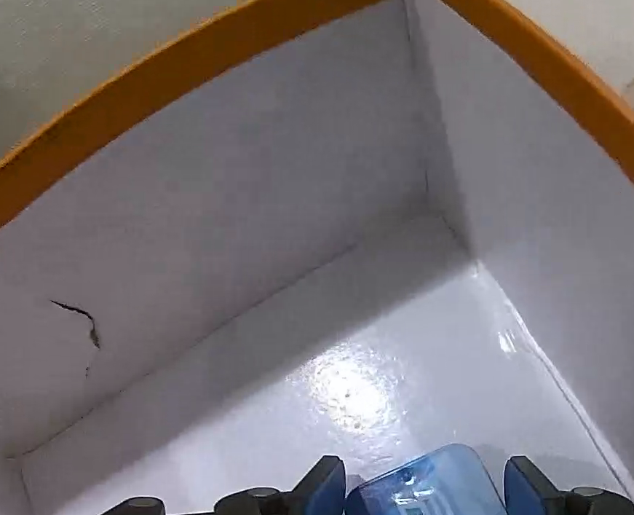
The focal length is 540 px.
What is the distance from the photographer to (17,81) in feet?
1.063

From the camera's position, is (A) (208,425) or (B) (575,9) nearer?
(A) (208,425)

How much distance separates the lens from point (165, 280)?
19.0 cm

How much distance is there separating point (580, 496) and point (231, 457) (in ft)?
0.443

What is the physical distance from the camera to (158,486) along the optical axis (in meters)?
0.195

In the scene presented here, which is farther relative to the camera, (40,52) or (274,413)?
(40,52)

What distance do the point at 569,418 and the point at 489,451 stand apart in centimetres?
3.1

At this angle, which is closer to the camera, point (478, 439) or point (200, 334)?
point (478, 439)

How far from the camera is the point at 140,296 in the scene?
19.1 centimetres

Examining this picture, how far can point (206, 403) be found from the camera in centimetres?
20.6

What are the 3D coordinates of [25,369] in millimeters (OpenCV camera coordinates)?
(-116, 38, 188)

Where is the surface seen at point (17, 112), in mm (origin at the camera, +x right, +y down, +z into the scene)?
(-215, -108, 336)

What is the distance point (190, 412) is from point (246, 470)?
0.034m

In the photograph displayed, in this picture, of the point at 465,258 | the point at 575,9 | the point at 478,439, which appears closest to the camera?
the point at 478,439

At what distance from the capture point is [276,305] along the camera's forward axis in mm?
217

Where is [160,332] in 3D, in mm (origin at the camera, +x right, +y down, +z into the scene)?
(-62, 27, 208)

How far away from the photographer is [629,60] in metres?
0.268

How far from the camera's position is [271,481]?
18.3 centimetres

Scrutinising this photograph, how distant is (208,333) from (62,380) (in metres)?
0.065

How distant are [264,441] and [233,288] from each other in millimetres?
58

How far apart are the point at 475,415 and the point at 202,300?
109mm

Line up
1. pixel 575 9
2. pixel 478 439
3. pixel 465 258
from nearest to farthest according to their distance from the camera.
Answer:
1. pixel 478 439
2. pixel 465 258
3. pixel 575 9

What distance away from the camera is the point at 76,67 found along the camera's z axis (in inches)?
13.34
